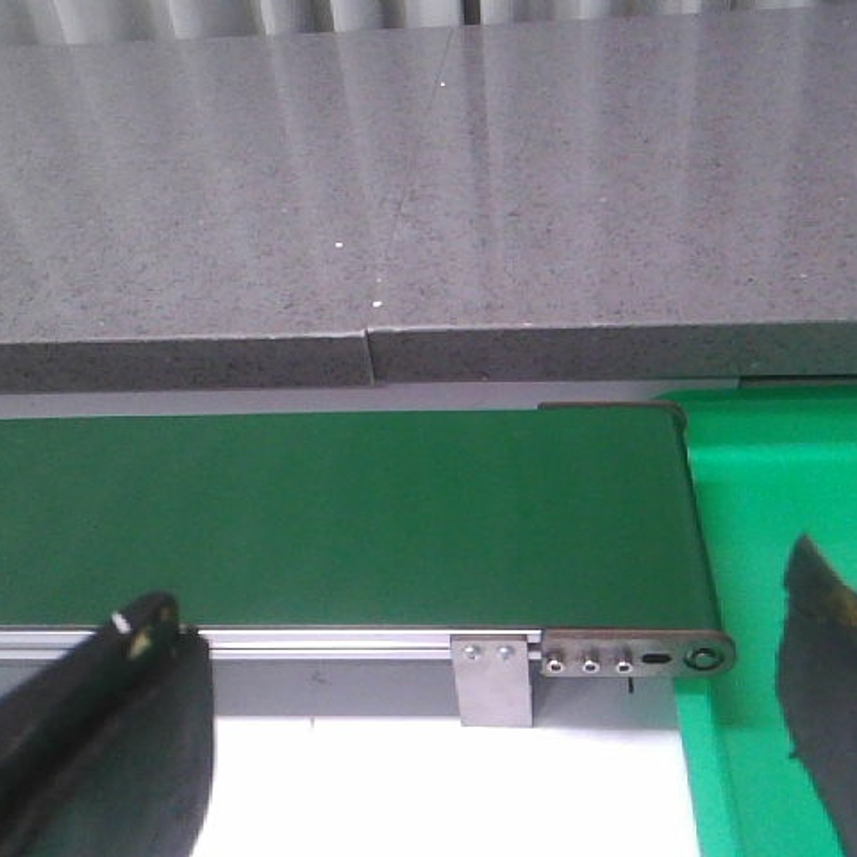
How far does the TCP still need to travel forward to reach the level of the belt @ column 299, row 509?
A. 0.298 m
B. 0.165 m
A

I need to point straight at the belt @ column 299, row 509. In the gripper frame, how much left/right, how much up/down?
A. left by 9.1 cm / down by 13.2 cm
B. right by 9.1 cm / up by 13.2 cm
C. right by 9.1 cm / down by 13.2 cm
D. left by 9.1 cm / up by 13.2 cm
A

